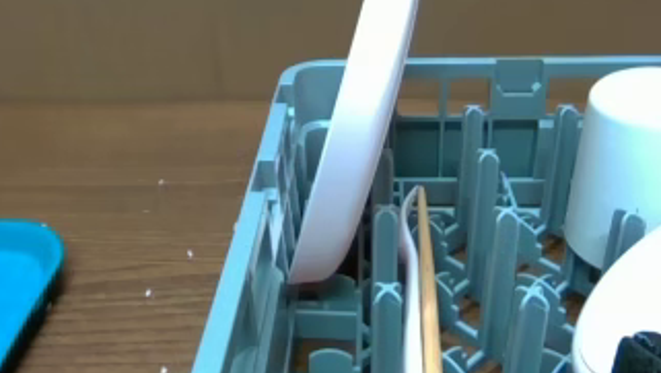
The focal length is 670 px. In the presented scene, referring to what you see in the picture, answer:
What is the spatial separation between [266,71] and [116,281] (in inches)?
11.07

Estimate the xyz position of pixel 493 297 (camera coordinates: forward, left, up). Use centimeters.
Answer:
(31.8, -7.5, -5.0)

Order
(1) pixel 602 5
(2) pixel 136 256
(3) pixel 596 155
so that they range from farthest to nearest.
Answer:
1. (1) pixel 602 5
2. (2) pixel 136 256
3. (3) pixel 596 155

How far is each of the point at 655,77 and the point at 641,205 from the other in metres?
0.07

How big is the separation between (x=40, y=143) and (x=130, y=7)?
0.15 meters

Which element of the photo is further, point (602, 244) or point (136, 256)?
point (136, 256)

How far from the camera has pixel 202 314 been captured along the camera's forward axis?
1.259ft

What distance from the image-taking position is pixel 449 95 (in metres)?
0.45

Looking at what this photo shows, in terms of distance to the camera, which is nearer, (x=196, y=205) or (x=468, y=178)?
(x=468, y=178)

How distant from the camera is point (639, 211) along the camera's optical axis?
0.32 m

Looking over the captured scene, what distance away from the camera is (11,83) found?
0.65m

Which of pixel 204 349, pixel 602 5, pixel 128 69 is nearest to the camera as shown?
pixel 204 349

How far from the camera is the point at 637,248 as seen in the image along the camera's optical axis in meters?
0.28

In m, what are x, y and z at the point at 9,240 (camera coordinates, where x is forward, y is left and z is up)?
(0.431, 0.210, -0.035)

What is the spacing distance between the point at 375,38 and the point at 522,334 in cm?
12.5

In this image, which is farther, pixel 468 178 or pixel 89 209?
pixel 89 209

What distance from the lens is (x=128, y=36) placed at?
0.61 m

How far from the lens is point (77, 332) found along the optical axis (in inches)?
14.66

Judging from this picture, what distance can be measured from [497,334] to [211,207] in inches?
9.02

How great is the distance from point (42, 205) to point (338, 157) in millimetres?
303

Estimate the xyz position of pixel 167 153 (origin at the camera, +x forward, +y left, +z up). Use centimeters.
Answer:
(55.1, 13.6, 2.8)

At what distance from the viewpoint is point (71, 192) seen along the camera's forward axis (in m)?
0.50

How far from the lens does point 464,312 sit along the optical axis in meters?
0.38
